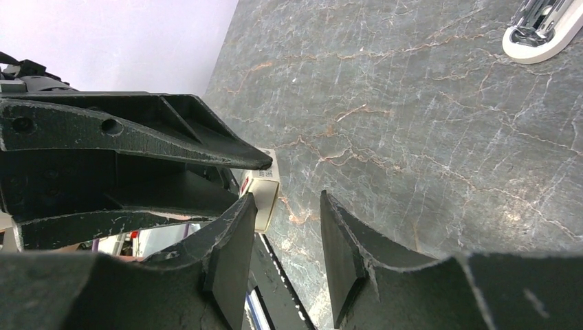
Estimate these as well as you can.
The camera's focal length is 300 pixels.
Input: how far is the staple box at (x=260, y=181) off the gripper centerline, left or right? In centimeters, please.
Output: Something like 1.3 centimeters to the left.
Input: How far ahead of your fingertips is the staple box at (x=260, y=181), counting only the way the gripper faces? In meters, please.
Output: About 0.007 meters, forward only.
